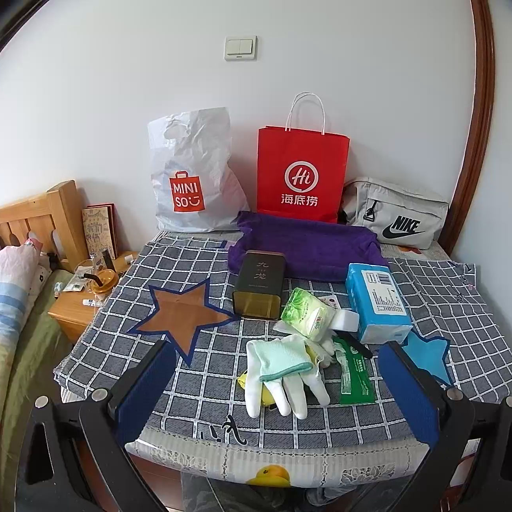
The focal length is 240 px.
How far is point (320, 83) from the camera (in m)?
0.520
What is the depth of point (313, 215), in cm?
64.8
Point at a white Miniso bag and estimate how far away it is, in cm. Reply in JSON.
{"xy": [193, 177], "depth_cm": 49.5}
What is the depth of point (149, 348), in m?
0.340
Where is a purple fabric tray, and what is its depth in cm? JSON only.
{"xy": [309, 246], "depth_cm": 60.4}
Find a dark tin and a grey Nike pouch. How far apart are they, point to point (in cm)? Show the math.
Dark tin: at (259, 284), depth ≈ 39.3 cm
Grey Nike pouch: at (396, 217), depth ≈ 61.5 cm
Difference in the image plane ≈ 40.6 cm
Depth difference = 61.5 - 39.3 = 22.2 cm
Straight-line distance = sqrt(difference in the image plane^2 + depth difference^2) = sqrt(40.6^2 + 22.2^2) = 46.3 cm
